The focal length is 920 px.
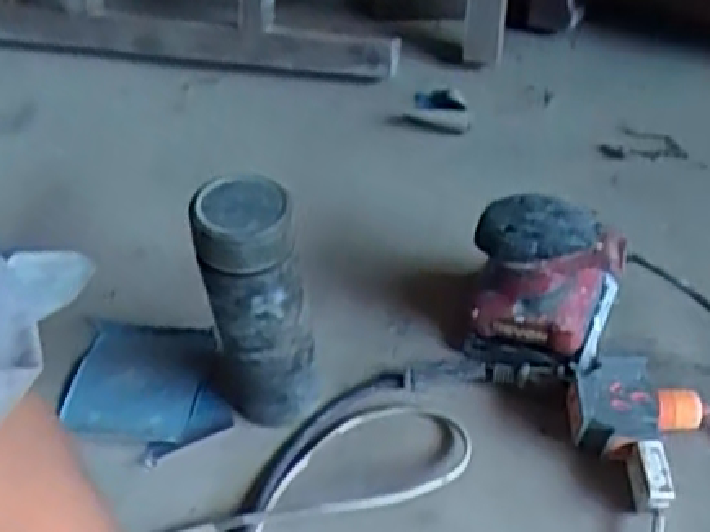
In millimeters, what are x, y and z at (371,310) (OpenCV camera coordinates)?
(15, 41, 837)

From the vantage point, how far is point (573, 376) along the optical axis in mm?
705

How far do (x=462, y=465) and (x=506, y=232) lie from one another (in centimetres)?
17.8

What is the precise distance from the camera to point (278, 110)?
1068 mm

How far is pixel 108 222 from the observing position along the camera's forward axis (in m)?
0.99

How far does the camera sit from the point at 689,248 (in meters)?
0.81

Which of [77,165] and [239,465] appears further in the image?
[77,165]

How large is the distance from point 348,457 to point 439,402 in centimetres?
8.7

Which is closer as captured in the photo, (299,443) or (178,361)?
(299,443)

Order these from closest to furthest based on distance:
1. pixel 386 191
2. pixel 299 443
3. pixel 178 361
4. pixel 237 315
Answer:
1. pixel 237 315
2. pixel 299 443
3. pixel 178 361
4. pixel 386 191

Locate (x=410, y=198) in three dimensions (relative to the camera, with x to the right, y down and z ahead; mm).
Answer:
(57, -69, 944)

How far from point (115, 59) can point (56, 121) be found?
0.10 m

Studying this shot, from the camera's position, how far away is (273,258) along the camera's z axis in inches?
24.14

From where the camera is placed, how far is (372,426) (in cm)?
73.4

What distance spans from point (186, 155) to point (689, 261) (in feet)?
1.68

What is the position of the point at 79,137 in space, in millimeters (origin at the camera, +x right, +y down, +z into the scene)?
(-309, -144, 1053)

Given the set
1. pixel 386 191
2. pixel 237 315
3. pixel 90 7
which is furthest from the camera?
pixel 90 7

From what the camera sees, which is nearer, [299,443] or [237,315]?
[237,315]

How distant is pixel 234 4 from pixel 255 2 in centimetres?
4.7

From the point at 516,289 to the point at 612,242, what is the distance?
88 mm

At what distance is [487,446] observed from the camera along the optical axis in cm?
71.8

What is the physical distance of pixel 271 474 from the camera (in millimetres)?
715

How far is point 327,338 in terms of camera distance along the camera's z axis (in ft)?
2.63
